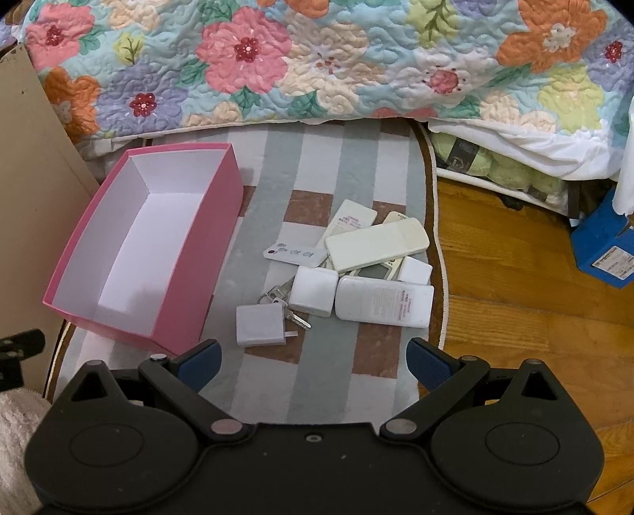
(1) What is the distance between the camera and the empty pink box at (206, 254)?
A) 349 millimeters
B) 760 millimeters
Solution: A
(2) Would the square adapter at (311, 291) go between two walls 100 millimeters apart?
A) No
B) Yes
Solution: B
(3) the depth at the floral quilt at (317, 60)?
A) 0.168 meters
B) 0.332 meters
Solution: B
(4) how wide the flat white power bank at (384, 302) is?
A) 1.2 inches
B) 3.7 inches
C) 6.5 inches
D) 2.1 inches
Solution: D
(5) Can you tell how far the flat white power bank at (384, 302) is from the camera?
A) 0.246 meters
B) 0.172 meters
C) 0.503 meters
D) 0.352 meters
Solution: D
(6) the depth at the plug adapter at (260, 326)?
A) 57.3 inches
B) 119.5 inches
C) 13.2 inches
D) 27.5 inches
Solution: C
